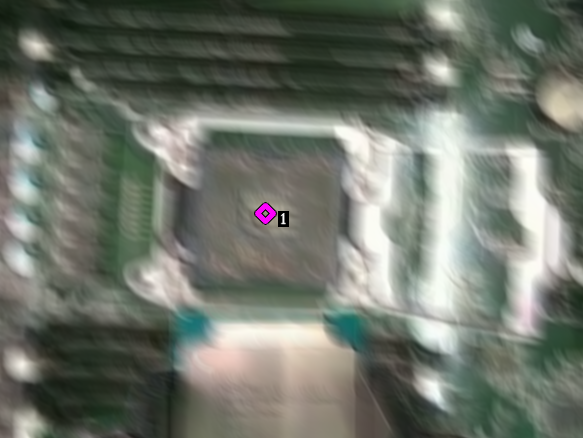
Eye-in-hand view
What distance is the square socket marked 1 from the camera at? 0.243 meters
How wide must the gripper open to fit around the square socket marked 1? 0.058 meters
